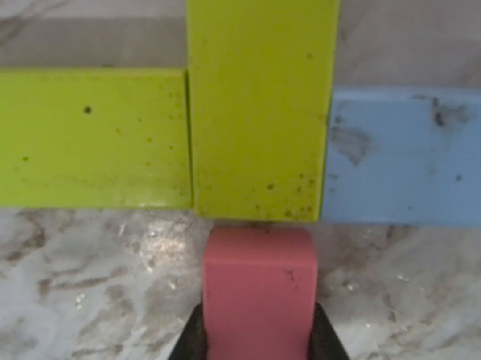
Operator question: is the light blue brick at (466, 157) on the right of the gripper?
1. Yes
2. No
1

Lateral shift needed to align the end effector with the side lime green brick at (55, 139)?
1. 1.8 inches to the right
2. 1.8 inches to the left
2

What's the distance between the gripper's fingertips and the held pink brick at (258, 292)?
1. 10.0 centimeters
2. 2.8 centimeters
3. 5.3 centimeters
2

